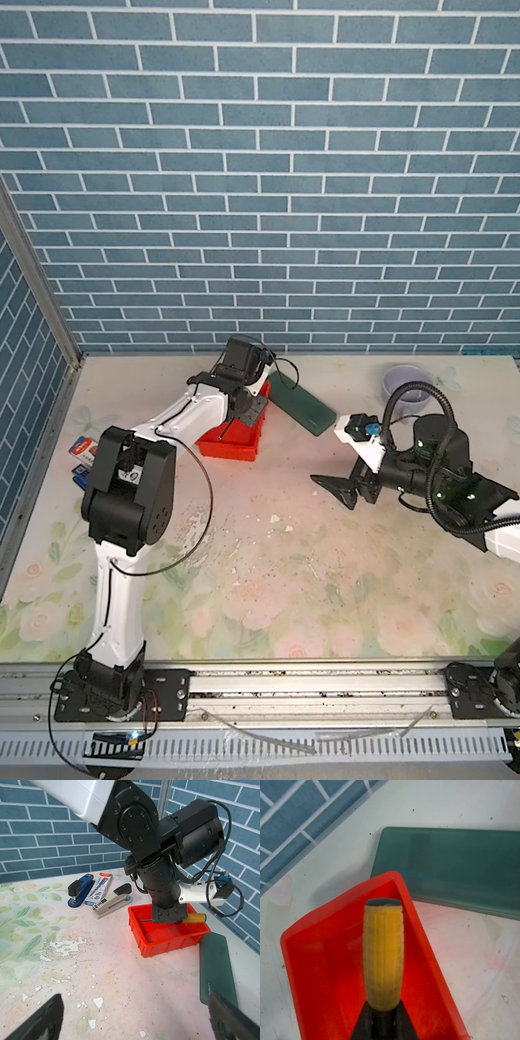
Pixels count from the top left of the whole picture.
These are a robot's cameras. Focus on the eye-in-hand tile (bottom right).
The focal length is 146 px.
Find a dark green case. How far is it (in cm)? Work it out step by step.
Location: (484, 874)
Edge pixels: (482, 913), (485, 830)
Size in pixels = √((485 - 482)² + (913 - 830)²) = 83 px
True size ≈ 7.9 cm
Depth = focal length · true size / size in pixels = 146 · 7.9 / 83 = 13.9 cm
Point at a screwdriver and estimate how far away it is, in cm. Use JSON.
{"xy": [383, 955], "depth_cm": 6.7}
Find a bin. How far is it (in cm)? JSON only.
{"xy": [319, 971], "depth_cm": 16.5}
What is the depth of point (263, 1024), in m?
0.222
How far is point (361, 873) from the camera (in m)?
0.202
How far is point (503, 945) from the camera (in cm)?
14.3
